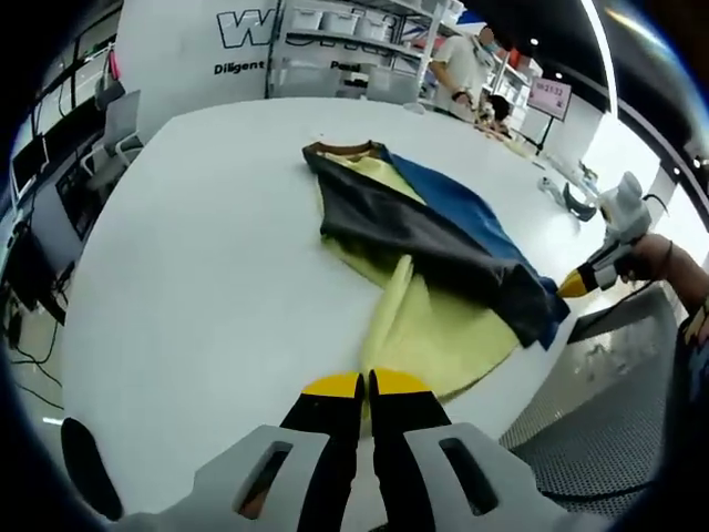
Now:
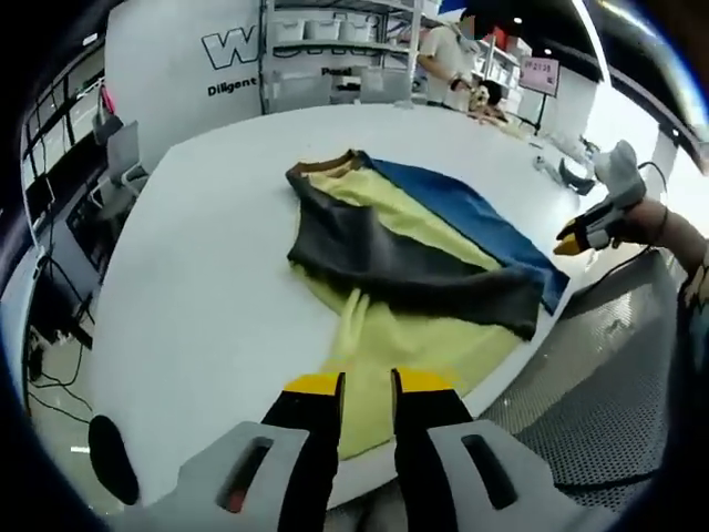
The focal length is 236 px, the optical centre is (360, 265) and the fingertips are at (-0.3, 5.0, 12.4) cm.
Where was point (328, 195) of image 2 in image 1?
[354, 172]
